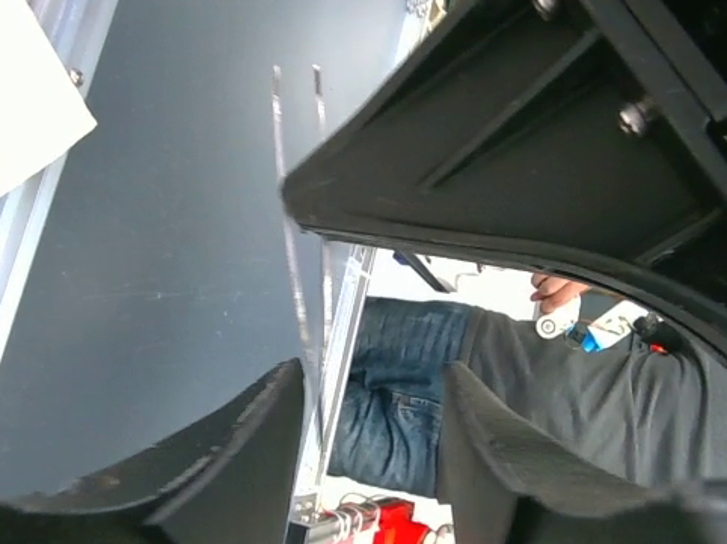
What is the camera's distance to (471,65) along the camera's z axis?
5.04 inches

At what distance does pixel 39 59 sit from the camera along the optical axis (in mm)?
323

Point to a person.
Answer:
(518, 401)

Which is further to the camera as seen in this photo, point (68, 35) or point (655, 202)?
point (68, 35)

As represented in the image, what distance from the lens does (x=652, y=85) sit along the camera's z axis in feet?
0.325

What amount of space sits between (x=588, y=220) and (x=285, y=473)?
0.077 meters

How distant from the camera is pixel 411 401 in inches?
38.76

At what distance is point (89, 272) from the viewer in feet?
1.242

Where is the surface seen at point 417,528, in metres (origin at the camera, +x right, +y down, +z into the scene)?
(0.089, 0.425, 0.958)

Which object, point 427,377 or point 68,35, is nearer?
point 68,35

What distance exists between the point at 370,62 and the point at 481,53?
62.9 centimetres

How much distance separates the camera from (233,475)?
80mm

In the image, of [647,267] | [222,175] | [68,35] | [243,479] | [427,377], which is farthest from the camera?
[427,377]

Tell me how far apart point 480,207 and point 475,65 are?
0.030m

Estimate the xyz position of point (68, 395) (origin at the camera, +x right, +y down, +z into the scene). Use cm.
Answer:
(-18.4, 7.8, 37.5)

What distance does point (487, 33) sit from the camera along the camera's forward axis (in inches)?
4.94

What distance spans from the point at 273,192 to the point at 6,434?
11.96 inches

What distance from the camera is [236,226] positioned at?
51.6cm
